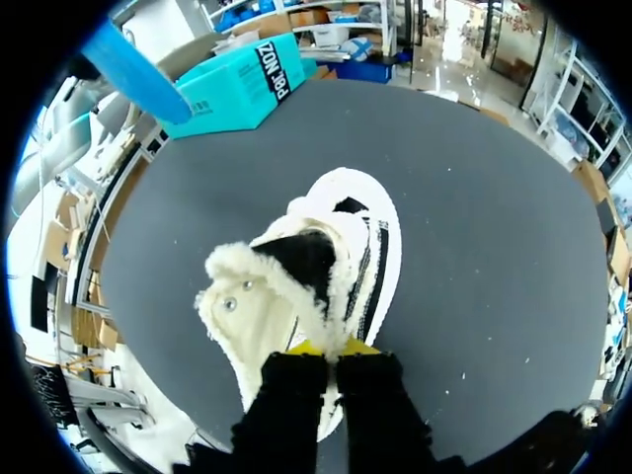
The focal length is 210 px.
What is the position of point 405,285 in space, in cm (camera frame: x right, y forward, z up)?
(7.3, 19.0, -3.2)

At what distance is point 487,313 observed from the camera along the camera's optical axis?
0.164 metres

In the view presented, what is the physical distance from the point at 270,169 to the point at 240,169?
56mm

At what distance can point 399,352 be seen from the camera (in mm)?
169

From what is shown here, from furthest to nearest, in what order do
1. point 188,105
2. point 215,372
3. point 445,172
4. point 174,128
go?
point 174,128 → point 188,105 → point 445,172 → point 215,372

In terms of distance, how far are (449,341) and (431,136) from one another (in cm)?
28.2

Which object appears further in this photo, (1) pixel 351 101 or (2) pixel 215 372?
(1) pixel 351 101

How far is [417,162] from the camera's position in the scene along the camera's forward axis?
23.9cm

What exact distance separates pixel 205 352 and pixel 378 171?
30.6 centimetres

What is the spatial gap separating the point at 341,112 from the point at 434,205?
232mm

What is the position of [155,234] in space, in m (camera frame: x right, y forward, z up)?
(-0.313, 0.274, 0.033)

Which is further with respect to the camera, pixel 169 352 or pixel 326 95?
pixel 326 95

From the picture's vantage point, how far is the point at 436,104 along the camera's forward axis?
28.8 centimetres

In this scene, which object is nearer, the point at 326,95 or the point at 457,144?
the point at 457,144

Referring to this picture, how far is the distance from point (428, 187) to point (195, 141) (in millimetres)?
489

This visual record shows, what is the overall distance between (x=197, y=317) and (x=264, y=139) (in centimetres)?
29.0

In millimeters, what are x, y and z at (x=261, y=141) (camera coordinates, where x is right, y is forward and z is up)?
(-115, 299, 187)

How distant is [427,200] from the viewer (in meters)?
0.218

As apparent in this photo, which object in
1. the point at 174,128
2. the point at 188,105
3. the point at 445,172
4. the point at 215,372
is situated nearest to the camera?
the point at 215,372

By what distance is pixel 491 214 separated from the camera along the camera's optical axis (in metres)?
0.199

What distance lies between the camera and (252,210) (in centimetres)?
24.8

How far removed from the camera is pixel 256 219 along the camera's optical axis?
0.794ft

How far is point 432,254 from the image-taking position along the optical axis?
19.6cm
